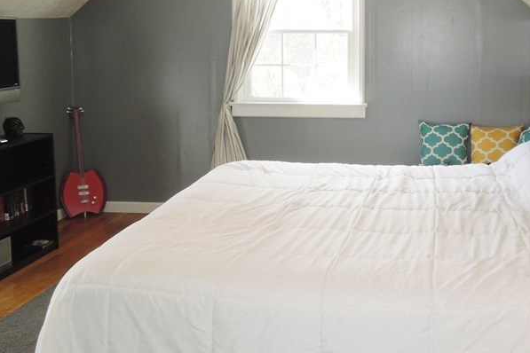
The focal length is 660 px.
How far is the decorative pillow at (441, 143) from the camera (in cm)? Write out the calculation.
Edges: (420, 143), (470, 143)
Physical size ≈ 37.1 cm
Apparent size = 470 - 420 = 50 px
Depth = focal length · physical size / apparent size = 660 · 37.1 / 50 = 489.7 cm
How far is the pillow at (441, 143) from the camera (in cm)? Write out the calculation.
Edges: (420, 143), (470, 143)
Physical size ≈ 37.1 cm
Apparent size = 470 - 420 = 50 px
Depth = focal length · physical size / apparent size = 660 · 37.1 / 50 = 489.7 cm
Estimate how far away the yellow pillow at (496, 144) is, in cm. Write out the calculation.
Edges: (470, 128), (524, 128)
Physical size ≈ 39.8 cm
Apparent size = 524 - 470 = 54 px
Depth = focal length · physical size / apparent size = 660 · 39.8 / 54 = 486.4 cm
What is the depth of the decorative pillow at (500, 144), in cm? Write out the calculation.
Edges: (470, 129), (523, 129)
Physical size ≈ 39.2 cm
Apparent size = 523 - 470 = 53 px
Depth = focal length · physical size / apparent size = 660 · 39.2 / 53 = 488.2 cm
